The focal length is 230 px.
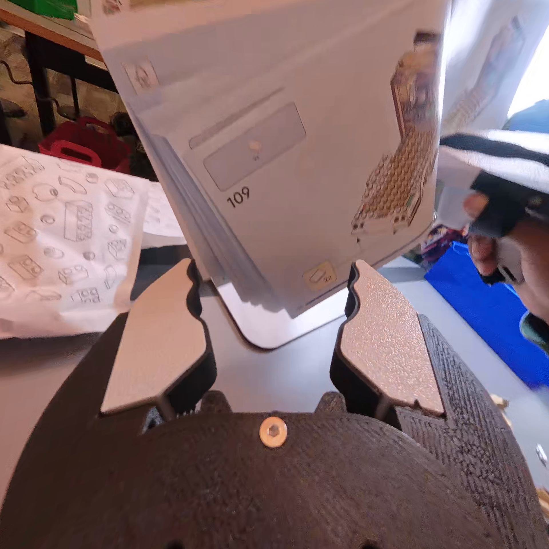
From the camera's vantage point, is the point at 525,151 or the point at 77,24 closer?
the point at 525,151

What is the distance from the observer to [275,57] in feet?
0.334

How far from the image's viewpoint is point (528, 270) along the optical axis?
7.01 inches

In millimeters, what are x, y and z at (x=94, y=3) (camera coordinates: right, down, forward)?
(-69, -104, 89)

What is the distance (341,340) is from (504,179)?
17.1 cm

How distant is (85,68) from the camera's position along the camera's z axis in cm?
99.7

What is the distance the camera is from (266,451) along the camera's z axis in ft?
0.154

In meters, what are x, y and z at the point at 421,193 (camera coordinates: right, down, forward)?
(0.101, -0.056, 0.158)

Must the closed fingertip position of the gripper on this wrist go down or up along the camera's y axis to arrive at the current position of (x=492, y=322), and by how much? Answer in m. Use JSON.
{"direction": "down", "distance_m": 0.106}

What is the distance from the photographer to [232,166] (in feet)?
0.367

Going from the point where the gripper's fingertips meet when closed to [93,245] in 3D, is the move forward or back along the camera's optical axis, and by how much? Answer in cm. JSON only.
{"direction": "forward", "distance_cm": 3.1}

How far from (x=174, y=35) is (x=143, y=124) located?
0.113 feet

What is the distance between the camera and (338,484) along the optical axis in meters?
0.043

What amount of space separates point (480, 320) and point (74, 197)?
0.670m

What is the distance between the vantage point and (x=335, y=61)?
110mm

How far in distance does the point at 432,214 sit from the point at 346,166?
87mm

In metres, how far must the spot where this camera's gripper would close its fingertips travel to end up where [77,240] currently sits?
0.147

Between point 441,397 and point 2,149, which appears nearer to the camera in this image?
point 441,397

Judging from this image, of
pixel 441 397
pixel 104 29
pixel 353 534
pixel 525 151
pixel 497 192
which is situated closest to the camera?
pixel 353 534

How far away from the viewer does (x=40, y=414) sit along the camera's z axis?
0.143 m

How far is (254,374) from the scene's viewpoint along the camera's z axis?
8.63 inches

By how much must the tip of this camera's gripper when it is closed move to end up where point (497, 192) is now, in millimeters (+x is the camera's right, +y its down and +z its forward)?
(152, -47, 12)

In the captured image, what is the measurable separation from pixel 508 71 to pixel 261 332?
0.337 m

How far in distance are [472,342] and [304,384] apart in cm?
41.3

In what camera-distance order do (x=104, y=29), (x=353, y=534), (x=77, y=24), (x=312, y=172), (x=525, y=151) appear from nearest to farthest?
(x=353, y=534) → (x=104, y=29) → (x=312, y=172) → (x=525, y=151) → (x=77, y=24)

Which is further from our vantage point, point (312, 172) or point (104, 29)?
point (312, 172)

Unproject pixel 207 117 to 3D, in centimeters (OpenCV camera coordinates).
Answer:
(-3.0, -6.9, 10.2)
